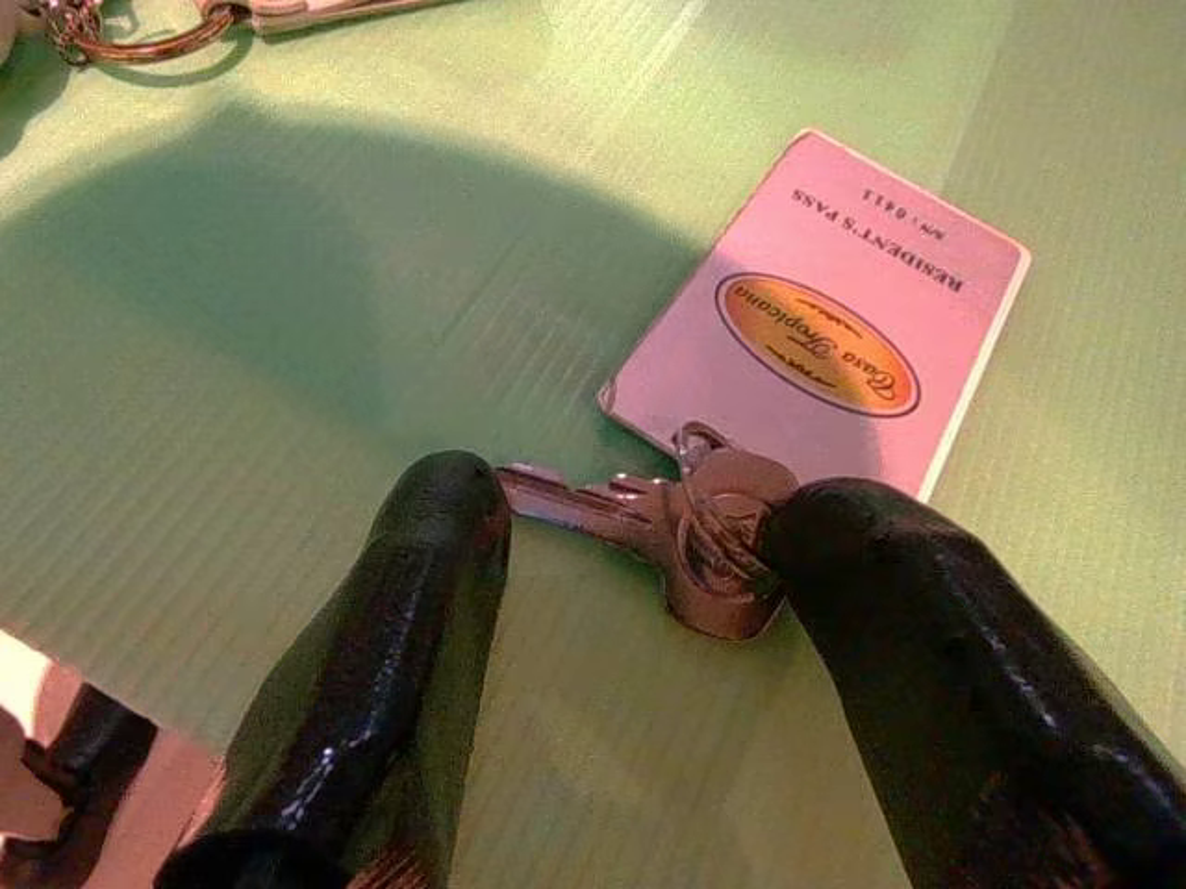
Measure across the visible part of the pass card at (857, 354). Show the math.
Physical size ~ 5.2 cm
Opposite edges: (700, 267), (963, 412)
Size in the image = sqrt((963 - 700)**2 + (412 - 267)**2) = 300 px
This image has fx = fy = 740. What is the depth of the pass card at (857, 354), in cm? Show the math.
Distance = focal length * physical size / size in the image = 740 * 5.2 / 300 = 12.8 cm
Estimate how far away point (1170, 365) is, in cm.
14.0
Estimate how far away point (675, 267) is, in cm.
13.1
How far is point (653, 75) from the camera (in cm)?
15.2
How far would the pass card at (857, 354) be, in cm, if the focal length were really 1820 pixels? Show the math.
Distance = focal length * physical size / size in the image = 1820 * 5.2 / 300 = 31.5 cm
